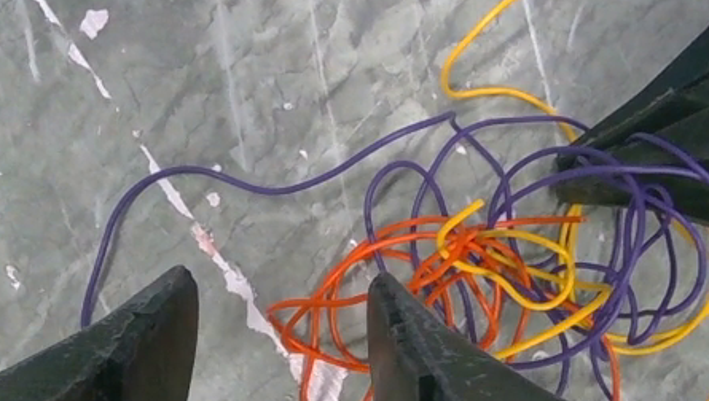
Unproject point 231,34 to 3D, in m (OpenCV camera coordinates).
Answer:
(-0.037, -0.049, 0.203)

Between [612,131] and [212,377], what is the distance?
0.446 feet

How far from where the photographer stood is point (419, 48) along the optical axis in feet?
0.730

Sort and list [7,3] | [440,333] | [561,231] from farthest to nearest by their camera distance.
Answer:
[561,231] → [7,3] → [440,333]

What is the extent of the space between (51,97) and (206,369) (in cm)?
8.9

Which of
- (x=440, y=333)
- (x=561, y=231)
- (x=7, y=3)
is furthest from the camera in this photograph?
(x=561, y=231)

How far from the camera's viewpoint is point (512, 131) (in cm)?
23.3

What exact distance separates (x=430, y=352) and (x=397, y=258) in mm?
119

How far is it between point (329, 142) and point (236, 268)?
0.048m

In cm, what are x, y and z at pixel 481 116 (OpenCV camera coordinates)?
(4.1, -2.7, 22.9)

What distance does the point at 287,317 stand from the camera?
0.207 metres

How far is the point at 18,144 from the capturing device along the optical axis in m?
0.182

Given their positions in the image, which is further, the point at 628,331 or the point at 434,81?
the point at 628,331

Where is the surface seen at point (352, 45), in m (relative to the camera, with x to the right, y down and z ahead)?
(-0.001, -0.048, 0.215)

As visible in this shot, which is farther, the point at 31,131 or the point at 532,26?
the point at 532,26

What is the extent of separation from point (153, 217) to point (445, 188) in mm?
92

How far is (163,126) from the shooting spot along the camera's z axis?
7.70 inches

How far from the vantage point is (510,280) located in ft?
0.728

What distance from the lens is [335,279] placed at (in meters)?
0.211

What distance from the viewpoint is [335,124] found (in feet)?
0.697

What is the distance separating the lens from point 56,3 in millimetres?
186
